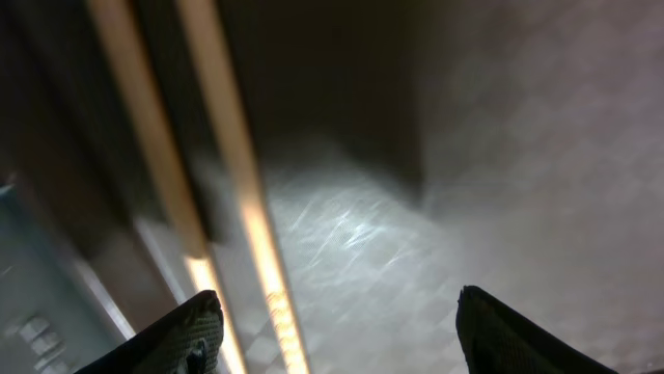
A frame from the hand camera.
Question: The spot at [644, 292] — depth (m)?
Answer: It's 0.142 m away.

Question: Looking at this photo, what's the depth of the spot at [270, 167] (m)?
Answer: Close to 0.102 m.

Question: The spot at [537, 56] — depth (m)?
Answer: Looks like 0.096 m.

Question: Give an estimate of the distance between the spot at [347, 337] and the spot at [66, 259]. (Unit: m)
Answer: About 0.101 m, straight-line.

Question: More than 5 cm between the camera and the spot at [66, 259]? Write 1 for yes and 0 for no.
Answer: 1

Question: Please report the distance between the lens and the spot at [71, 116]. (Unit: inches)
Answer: About 3.5 in from the camera.

